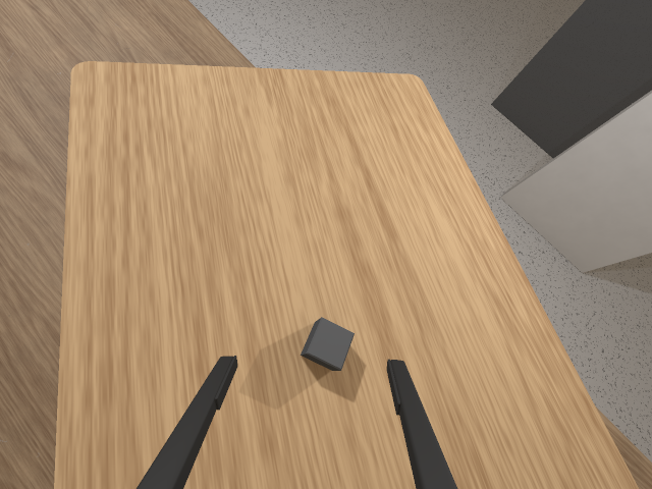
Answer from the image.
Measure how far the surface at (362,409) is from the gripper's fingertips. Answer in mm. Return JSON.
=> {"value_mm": 128}
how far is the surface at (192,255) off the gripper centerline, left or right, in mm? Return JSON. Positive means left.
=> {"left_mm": 114}
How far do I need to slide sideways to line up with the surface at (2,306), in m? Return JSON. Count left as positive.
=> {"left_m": 0.226}
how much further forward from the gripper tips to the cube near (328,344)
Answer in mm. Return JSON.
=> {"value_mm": 67}
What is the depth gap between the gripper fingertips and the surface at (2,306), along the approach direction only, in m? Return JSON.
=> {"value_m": 0.059}
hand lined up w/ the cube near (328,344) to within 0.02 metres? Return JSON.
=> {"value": false}
